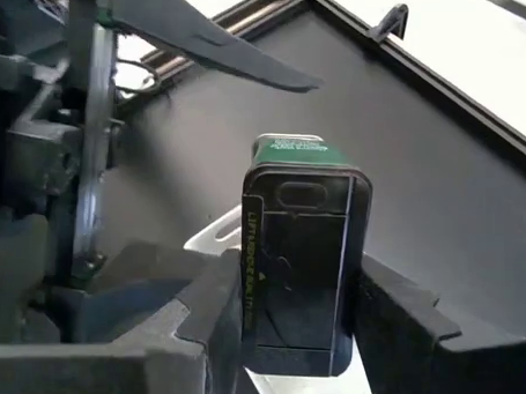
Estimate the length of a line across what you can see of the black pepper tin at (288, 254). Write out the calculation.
True size ≈ 2.8 cm
Opposite edges: (241, 252), (361, 259)
Size in the image = √((361 − 241)² + (259 − 252)²) = 120 px
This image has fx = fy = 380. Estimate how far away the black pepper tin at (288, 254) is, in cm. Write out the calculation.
Depth = focal length × true size / size in the image = 380 × 2.8 / 120 = 8.9 cm
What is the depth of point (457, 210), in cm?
40.7
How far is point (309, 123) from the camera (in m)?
0.51
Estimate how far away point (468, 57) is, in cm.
162.1
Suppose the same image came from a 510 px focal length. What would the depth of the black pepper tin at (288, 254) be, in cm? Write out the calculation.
Depth = focal length × true size / size in the image = 510 × 2.8 / 120 = 11.9 cm
